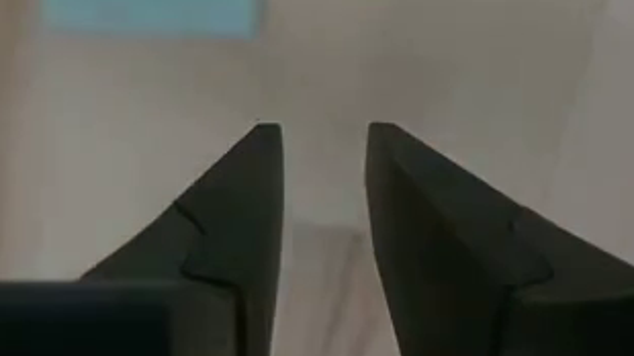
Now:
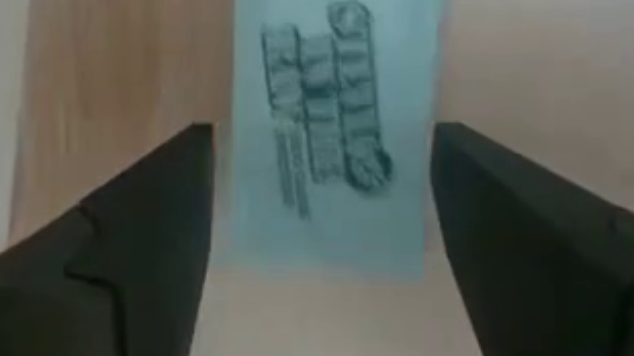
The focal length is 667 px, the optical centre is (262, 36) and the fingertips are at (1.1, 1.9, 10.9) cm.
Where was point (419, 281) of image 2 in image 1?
[248, 38]
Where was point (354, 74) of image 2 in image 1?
out of view
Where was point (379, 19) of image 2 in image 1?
out of view
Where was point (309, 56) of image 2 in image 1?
out of view
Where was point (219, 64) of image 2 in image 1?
out of view
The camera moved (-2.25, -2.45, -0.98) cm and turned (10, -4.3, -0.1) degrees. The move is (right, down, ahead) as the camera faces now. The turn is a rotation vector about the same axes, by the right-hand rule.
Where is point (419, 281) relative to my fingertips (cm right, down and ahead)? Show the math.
In image 1: (248, 38)
Lens distortion: small
Corrected for the turn = (248, 38) rotated by (-10, 4.3, 0.1) degrees = (298, 156)
Disparity in y = 156 − 281 = -125 px
Pixels from centre = 156 − 36 = 120 px
Depth = (focal length × move down − pixels from centre × move ahead) ÷ disparity = (667 × (-2.45) − 120 × (-0.98)) ÷ (-125) = (-1634.15 − (-117.6)) ÷ (-125) = -1516.55 ÷ (-125) = 12.1 cm
Right of the camera = (x − centre x) × depth ÷ focal length = (419 − 262) × 12.1 ÷ 667 = 2.8 cm
Down from the camera = (y − centre y) × depth ÷ focal length = (281 − 36) × 12.1 ÷ 667 = 4.4 cm
From the fingertips = (right, down, depth) − fingertips = (2.8, 4.4, 12.1) − (1.1, 1.9, 10.9) = (1.7, 2.5, 1.2) cm
Between the fingers? no
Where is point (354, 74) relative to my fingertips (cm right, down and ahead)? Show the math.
In image 1: out of view, so can't triangulate
Estimated depth ≈ 11.6 cm
Right of the camera = (x − centre x) × depth ÷ focal length = (354 − 262) × 11.6 ÷ 667 = 1.6 cm
Down from the camera = (y − centre y) × depth ÷ focal length = (74 − 36) × 11.6 ÷ 667 = 0.7 cm
From the fingertips = (right, down, depth) − fingertips = (1.6, 0.7, 11.6) − (1.1, 1.9, 10.9) = (0.5, -1.2, 0.7) cm
Between the fingers? maybe
